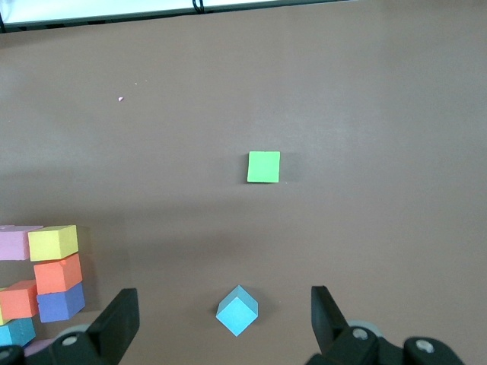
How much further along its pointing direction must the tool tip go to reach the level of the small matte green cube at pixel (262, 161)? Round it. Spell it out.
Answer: Sixteen inches
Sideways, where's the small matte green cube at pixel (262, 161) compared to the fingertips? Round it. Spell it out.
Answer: Right: two inches
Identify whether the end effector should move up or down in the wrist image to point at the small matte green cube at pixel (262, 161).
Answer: Up
